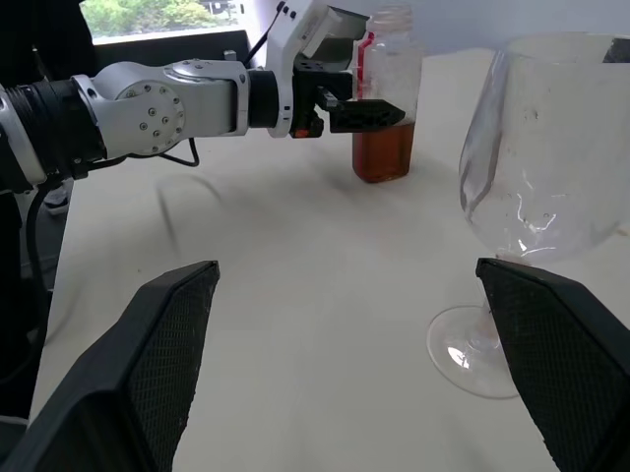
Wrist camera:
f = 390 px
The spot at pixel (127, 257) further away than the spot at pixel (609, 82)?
Yes

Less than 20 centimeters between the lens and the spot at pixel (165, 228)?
No

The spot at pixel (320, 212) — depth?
36.1 centimeters

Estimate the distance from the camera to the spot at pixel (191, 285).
8.2 centimeters

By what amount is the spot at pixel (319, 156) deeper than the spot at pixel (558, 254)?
29.1 centimeters

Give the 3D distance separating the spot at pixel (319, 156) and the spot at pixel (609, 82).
33.8 centimeters

